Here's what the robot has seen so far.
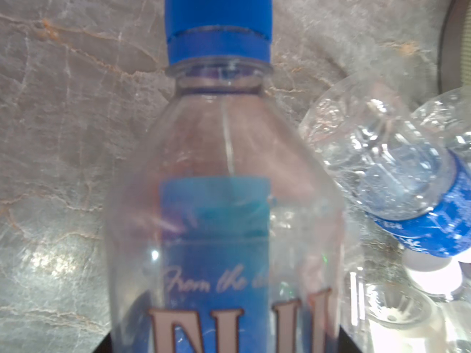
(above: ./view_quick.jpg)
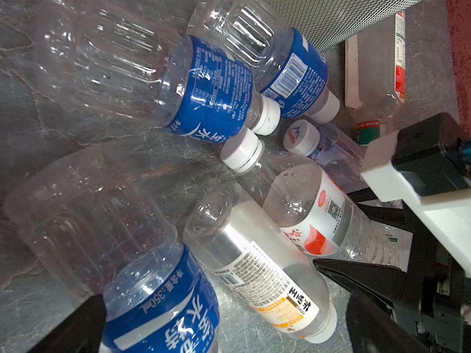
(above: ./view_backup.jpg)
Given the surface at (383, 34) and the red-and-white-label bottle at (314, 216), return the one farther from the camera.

the surface at (383, 34)

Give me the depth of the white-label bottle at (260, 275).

17.1 centimeters

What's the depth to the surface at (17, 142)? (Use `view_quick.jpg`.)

12.3 centimeters

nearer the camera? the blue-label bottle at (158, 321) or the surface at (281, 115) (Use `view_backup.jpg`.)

the blue-label bottle at (158, 321)

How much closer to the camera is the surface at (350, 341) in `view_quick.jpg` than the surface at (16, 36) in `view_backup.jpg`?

7.2 centimeters

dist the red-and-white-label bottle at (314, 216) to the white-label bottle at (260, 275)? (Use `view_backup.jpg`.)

6.4 centimeters

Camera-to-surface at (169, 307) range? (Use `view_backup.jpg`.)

12.4 centimeters

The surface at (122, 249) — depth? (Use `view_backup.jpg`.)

11.8 centimeters

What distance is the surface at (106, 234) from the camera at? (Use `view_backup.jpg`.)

11.5 centimeters

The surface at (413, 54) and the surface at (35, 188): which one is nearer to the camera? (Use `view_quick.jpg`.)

the surface at (35, 188)

